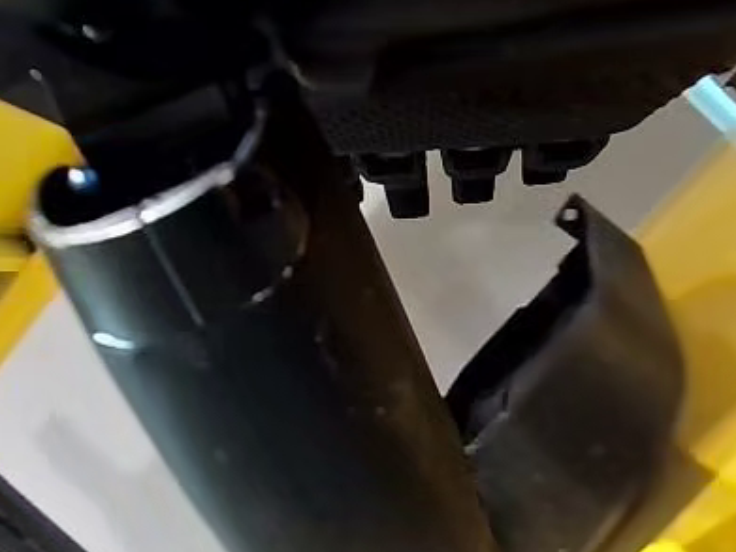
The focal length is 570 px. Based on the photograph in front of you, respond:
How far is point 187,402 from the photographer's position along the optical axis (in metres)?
0.072

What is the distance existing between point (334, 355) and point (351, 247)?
13 mm

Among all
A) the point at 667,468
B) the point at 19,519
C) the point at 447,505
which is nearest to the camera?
the point at 447,505

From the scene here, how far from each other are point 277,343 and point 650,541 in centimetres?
9.6

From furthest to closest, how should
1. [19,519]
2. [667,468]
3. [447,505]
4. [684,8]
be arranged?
[19,519], [667,468], [447,505], [684,8]

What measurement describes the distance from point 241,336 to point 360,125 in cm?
2.9

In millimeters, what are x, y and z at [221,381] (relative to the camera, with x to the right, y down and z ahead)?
(-18, 13, 70)

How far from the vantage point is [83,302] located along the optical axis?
69mm

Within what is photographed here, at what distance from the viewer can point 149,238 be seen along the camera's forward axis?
2.53 inches

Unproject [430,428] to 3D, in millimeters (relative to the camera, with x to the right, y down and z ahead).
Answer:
(9, 22, 81)

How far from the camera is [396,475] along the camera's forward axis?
0.260 ft

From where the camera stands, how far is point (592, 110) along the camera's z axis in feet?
0.211

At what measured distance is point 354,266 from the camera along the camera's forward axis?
7.2cm

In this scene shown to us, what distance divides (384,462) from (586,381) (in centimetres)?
7.1

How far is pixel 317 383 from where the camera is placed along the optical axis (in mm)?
71

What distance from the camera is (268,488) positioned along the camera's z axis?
76 mm

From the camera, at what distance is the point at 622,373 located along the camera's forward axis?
135 mm

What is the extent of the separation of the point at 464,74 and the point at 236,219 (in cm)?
2.9

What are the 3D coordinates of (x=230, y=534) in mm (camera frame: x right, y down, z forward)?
(-20, 38, 81)

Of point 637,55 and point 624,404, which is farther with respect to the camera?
point 624,404

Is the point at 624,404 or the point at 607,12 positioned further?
the point at 624,404

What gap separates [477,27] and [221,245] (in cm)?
3.4

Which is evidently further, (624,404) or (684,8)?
(624,404)
